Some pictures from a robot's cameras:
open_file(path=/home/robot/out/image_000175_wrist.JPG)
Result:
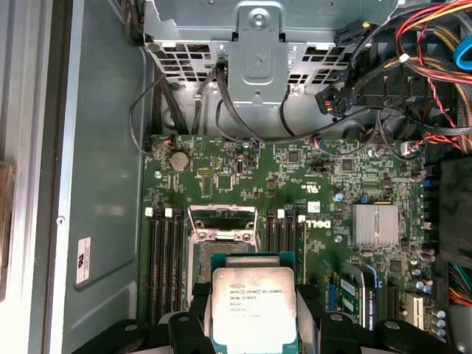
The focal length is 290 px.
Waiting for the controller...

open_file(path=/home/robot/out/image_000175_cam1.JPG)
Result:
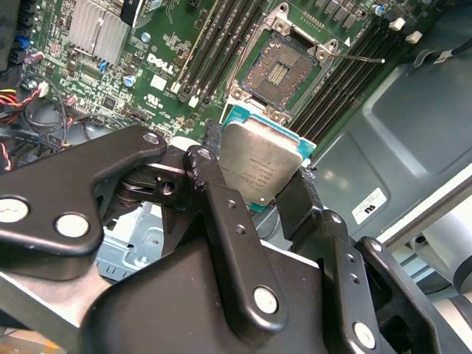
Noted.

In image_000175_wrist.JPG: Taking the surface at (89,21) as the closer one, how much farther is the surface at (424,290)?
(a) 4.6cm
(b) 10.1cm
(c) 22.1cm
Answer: b
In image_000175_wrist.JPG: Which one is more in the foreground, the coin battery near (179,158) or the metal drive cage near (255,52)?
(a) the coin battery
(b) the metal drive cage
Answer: b
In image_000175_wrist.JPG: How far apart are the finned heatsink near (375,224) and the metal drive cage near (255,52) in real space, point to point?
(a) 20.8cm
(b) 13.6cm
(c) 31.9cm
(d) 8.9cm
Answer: a
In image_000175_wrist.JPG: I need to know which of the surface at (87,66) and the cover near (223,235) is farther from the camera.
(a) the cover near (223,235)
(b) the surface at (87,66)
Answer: a
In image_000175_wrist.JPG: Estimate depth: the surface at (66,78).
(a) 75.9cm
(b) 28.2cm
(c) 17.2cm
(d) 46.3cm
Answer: c
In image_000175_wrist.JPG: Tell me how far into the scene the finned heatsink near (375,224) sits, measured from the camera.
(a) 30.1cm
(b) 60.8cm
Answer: a
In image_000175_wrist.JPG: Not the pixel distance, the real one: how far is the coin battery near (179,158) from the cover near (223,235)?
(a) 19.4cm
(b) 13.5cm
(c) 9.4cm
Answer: c
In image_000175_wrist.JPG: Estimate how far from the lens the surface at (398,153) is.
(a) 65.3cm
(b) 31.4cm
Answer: b
